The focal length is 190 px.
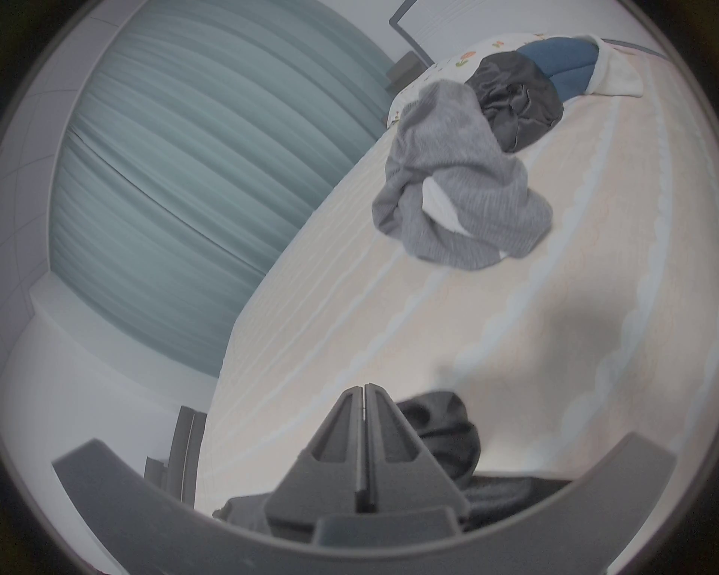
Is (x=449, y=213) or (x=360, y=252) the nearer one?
(x=449, y=213)

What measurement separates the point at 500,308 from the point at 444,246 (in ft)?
0.236

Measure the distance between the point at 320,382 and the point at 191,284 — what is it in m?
1.647

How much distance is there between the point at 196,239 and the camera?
109.5cm

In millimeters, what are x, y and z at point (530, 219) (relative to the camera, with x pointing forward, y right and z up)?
(103, 119, 48)

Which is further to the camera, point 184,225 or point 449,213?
point 184,225

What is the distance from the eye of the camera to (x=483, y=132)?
110mm

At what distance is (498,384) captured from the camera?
0.098m

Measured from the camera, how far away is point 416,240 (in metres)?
0.178

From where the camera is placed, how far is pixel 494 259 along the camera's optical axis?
0.135 meters

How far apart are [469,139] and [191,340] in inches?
91.44

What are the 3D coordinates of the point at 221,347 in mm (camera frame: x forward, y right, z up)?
(1648, -1368, -592)

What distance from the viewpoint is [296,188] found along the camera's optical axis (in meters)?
1.121

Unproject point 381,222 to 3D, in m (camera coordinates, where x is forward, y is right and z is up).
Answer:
(0.265, 0.031, 0.092)

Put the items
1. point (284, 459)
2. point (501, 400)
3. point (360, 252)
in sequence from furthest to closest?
point (360, 252)
point (284, 459)
point (501, 400)

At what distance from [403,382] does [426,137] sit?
222mm

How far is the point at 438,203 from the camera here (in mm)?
165

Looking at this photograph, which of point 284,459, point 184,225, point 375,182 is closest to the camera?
point 284,459

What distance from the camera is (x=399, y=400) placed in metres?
0.141

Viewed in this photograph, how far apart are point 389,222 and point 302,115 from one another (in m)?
1.180

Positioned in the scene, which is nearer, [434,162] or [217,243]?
[434,162]

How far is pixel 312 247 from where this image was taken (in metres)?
0.578

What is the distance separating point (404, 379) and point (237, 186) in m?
1.374
